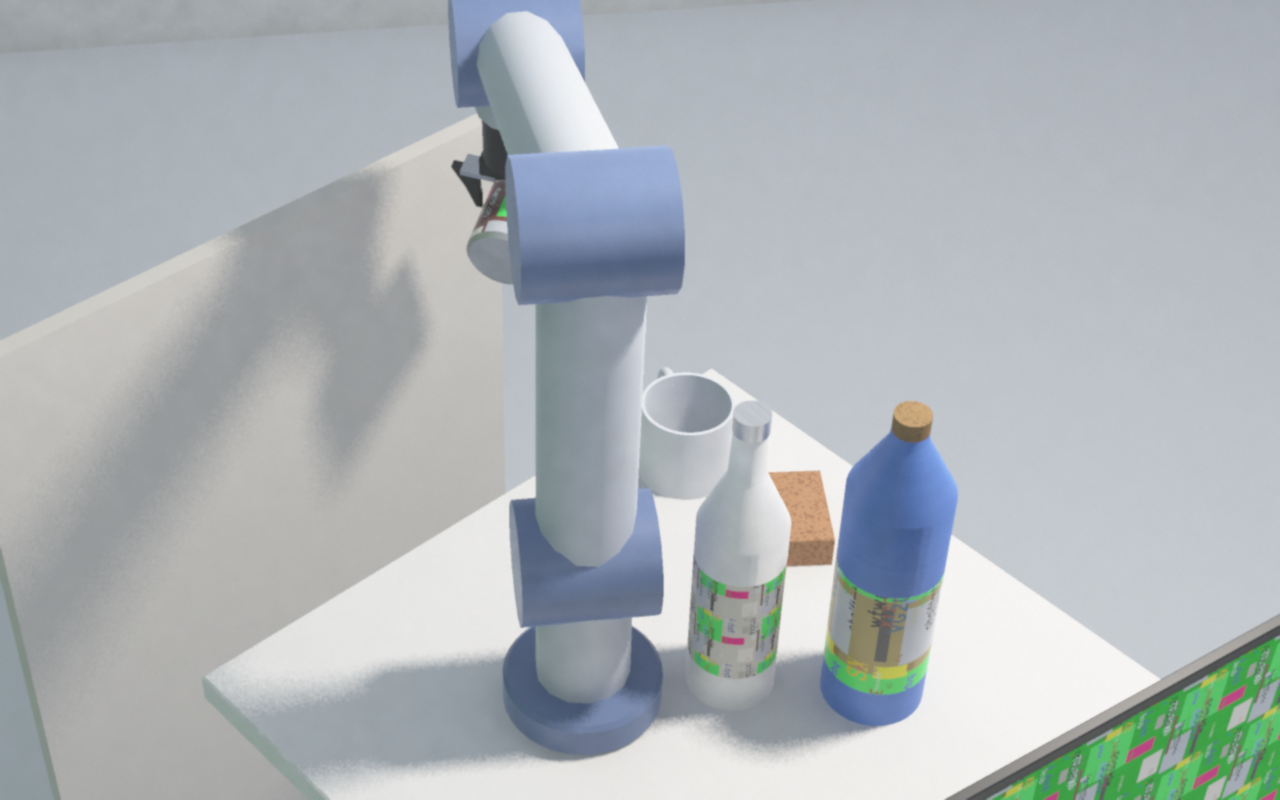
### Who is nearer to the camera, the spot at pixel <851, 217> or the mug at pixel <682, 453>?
the mug at pixel <682, 453>

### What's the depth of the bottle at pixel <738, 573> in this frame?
1.68 m

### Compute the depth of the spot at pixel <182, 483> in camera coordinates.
2.17 m

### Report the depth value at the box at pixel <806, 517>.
1.92 m

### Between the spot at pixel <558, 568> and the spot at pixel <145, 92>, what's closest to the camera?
the spot at pixel <558, 568>

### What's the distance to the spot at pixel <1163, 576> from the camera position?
3.06 m

